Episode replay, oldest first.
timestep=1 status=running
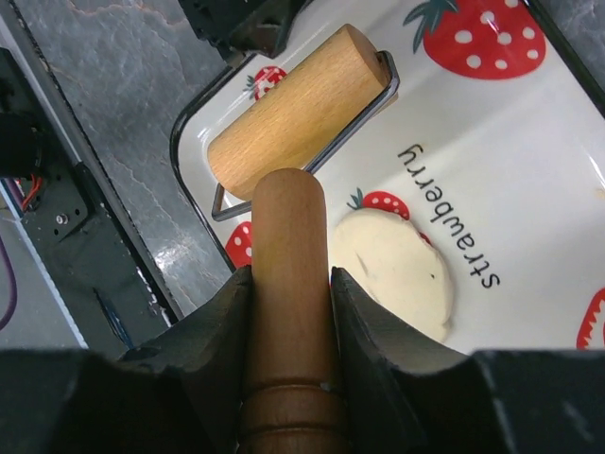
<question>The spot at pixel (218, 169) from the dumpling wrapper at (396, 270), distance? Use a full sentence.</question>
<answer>The dumpling wrapper at (396, 270) lies at a distance from the spot at pixel (218, 169) of about 0.152 m.</answer>
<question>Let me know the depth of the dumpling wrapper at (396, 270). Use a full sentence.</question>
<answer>The distance between the lens and the dumpling wrapper at (396, 270) is 0.293 m.</answer>
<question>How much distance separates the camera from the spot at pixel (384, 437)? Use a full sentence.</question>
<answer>Seen from the camera, the spot at pixel (384, 437) lies at a depth of 0.063 m.</answer>
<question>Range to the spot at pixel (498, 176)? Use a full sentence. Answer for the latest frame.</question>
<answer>Looking through the camera, the spot at pixel (498, 176) is about 0.258 m away.</answer>
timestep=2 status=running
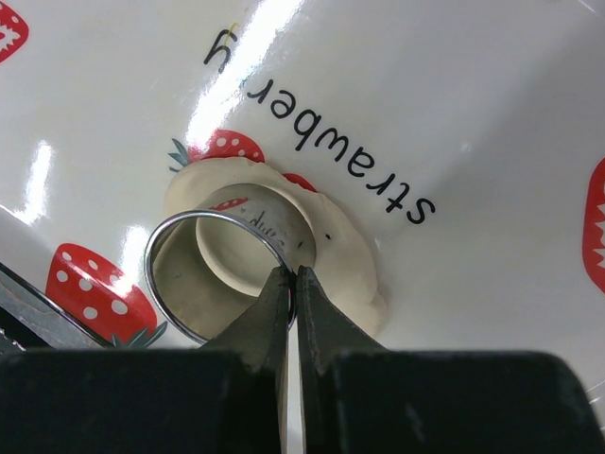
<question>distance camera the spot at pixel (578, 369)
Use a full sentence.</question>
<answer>Measured from the camera, the spot at pixel (578, 369) is 0.168 m away.</answer>
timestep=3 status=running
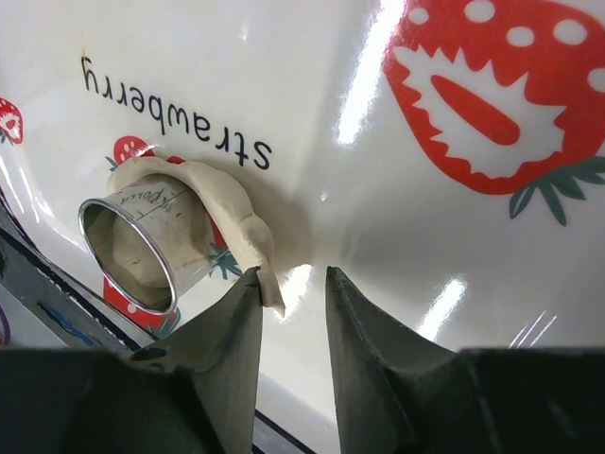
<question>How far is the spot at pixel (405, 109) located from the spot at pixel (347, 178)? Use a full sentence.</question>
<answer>Going straight from the spot at pixel (405, 109) to the spot at pixel (347, 178) covers 0.032 m.</answer>
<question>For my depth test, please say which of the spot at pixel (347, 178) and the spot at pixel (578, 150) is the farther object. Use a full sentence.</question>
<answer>Of the spot at pixel (347, 178) and the spot at pixel (578, 150), the one farther from the camera is the spot at pixel (347, 178).</answer>
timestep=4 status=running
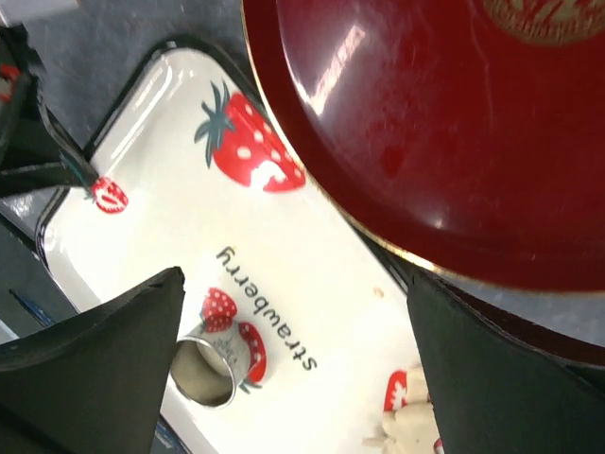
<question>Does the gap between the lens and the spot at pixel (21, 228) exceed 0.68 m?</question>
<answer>no</answer>
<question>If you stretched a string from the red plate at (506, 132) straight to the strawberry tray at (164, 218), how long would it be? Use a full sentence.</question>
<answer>Going straight from the red plate at (506, 132) to the strawberry tray at (164, 218) covers 0.234 m.</answer>
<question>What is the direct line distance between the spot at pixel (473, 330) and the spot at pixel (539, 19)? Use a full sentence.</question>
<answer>From the spot at pixel (473, 330) to the spot at pixel (539, 19) it is 0.167 m.</answer>
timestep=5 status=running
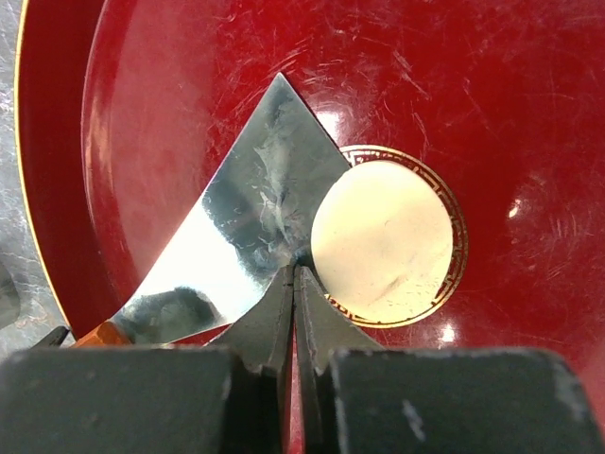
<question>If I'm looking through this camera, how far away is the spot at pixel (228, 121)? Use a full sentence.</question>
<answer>The depth of the spot at pixel (228, 121) is 0.157 m.</answer>
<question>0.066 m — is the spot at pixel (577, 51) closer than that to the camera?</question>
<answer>no</answer>
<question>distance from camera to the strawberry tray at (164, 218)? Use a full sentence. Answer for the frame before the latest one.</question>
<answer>Looking through the camera, the strawberry tray at (164, 218) is about 0.308 m away.</answer>
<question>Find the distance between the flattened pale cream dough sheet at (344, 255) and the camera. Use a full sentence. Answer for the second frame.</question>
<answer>From where the picture was taken, the flattened pale cream dough sheet at (344, 255) is about 0.167 m away.</answer>
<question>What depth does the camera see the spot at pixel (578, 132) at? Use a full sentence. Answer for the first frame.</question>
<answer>The picture puts the spot at pixel (578, 132) at a depth of 0.239 m.</answer>
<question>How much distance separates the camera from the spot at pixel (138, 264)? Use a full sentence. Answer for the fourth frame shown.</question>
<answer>The estimated depth of the spot at pixel (138, 264) from the camera is 0.333 m.</answer>
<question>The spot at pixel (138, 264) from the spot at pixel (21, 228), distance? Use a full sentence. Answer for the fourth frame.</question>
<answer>The distance from the spot at pixel (138, 264) to the spot at pixel (21, 228) is 0.151 m.</answer>
